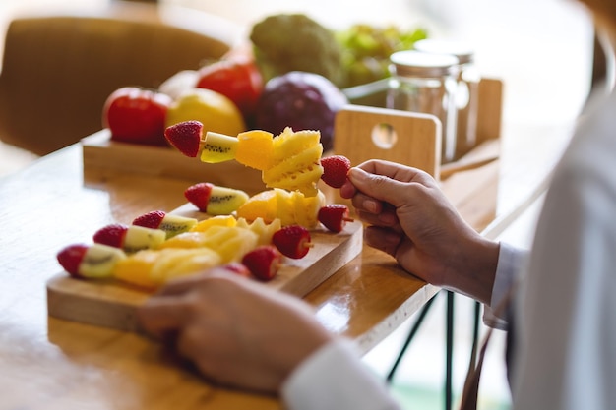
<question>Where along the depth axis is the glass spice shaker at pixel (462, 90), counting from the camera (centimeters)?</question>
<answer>About 179.3 centimeters from the camera.</answer>
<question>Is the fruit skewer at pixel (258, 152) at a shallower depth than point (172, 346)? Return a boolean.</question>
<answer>false</answer>
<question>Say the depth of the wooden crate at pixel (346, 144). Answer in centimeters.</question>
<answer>Its depth is about 161.1 centimeters.</answer>
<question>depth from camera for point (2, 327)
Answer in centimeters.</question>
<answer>About 125.3 centimeters.</answer>
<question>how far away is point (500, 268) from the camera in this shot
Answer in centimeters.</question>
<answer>138.8 centimeters.</answer>
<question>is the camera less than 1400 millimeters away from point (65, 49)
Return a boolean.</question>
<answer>false</answer>
